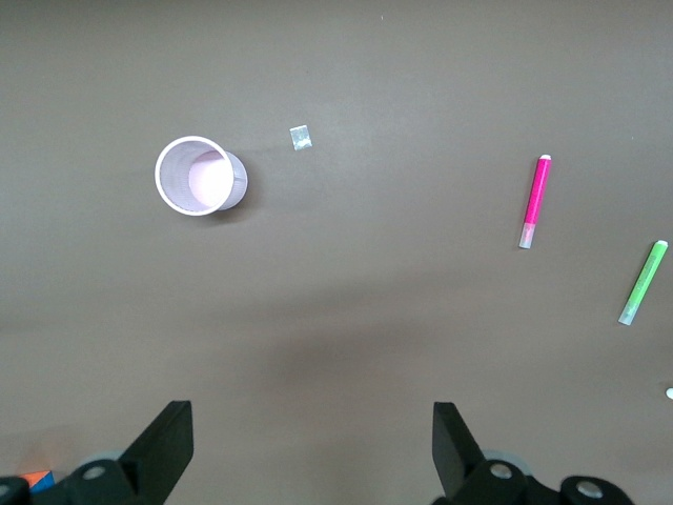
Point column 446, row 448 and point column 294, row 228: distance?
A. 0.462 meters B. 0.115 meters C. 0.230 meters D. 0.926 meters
A
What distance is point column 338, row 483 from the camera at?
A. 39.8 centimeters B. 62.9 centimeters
B
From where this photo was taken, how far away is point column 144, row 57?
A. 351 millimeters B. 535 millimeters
B
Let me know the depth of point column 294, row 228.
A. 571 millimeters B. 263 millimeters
A
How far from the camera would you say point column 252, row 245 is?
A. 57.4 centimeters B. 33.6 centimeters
A
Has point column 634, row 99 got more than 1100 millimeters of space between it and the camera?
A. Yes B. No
B
